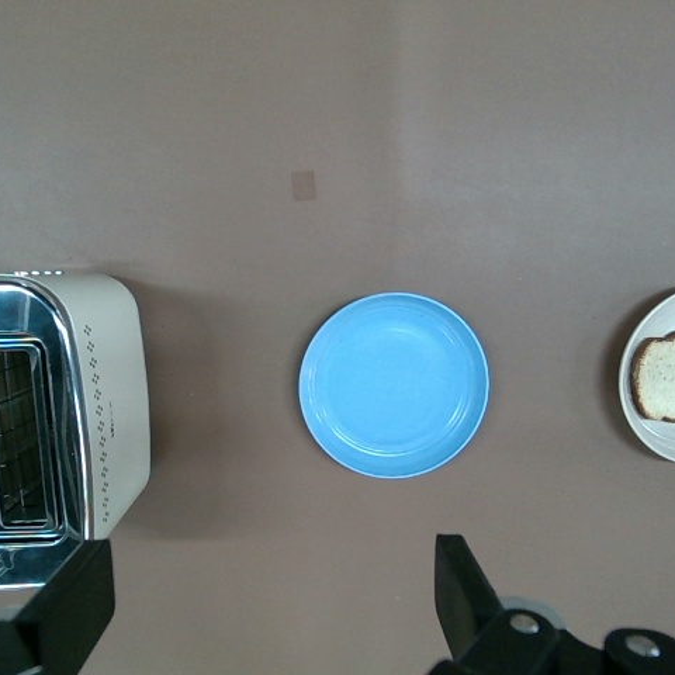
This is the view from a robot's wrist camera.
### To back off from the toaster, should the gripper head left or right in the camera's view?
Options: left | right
right

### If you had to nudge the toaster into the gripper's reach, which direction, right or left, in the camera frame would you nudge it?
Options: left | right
right

